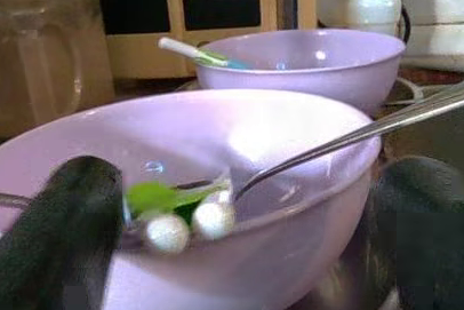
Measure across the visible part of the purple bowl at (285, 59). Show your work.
Actual span ≈ 13.8 cm
Endpoints: (204, 47), (395, 76)
Span in pixels = sqrt((395 - 204)^2 + (76 - 47)^2) = 193 px
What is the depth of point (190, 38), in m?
0.428
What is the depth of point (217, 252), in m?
0.114
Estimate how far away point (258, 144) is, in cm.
22.3
